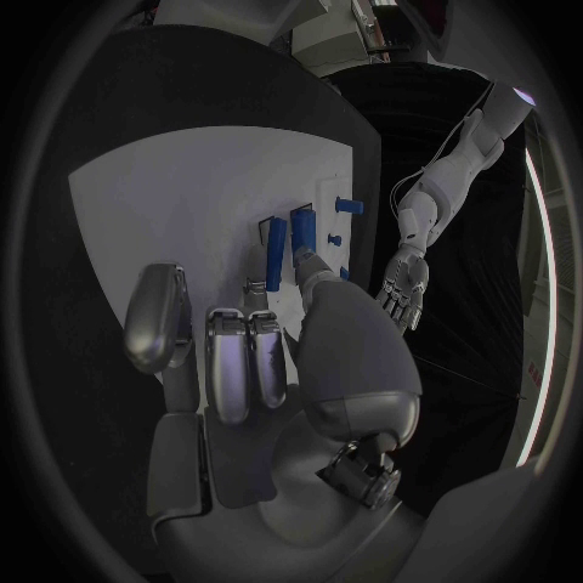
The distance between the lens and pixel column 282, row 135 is 14 cm.
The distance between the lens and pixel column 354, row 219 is 36 cm.
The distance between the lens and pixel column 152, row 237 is 8 cm.
